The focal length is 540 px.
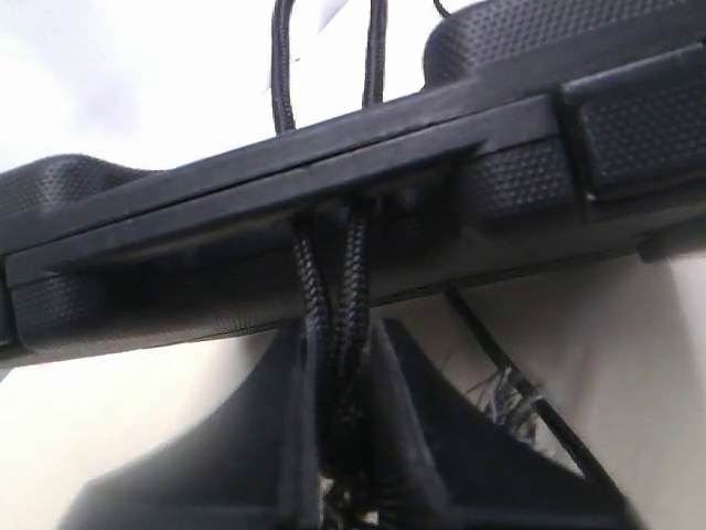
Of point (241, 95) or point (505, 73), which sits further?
point (241, 95)

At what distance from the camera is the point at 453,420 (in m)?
0.077

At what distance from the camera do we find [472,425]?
76 mm

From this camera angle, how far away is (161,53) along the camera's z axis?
21.41 inches

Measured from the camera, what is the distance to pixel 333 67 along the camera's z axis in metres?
0.633

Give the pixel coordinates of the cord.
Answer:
[352,278]

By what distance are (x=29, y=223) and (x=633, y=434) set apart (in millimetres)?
225

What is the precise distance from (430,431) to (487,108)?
52 millimetres

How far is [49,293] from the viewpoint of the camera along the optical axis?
0.119 m

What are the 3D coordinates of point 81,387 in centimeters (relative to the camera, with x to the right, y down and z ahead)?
(-20.1, 10.9, 40.8)

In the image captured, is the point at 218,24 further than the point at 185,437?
Yes

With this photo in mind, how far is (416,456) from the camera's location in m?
0.067

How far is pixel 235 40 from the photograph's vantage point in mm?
618

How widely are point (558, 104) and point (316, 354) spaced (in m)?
0.060

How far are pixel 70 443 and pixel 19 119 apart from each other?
0.848 feet

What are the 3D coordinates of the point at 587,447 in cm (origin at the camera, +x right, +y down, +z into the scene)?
(9.6, 8.4, 22.2)

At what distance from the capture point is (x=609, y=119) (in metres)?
0.086

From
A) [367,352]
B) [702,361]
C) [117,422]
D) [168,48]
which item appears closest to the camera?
[367,352]
